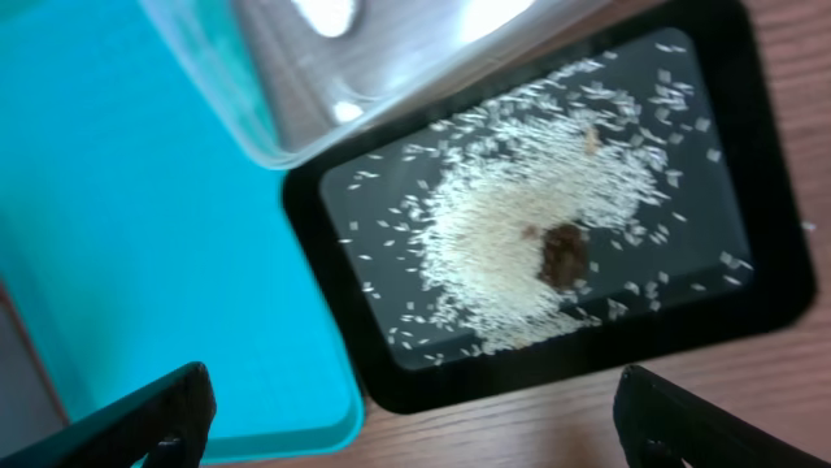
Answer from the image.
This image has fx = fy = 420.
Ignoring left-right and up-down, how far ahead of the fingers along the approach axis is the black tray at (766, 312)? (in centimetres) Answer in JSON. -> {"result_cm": 13.1}
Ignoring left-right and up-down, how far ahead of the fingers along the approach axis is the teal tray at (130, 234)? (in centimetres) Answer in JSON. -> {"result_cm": 24.4}
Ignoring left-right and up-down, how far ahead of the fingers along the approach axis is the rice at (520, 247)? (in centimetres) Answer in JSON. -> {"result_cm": 18.1}
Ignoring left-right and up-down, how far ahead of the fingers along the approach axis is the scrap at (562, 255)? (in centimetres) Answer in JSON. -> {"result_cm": 16.0}
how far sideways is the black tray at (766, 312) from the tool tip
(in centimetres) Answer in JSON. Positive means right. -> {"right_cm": 20.5}
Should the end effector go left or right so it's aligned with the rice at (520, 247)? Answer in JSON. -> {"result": "right"}
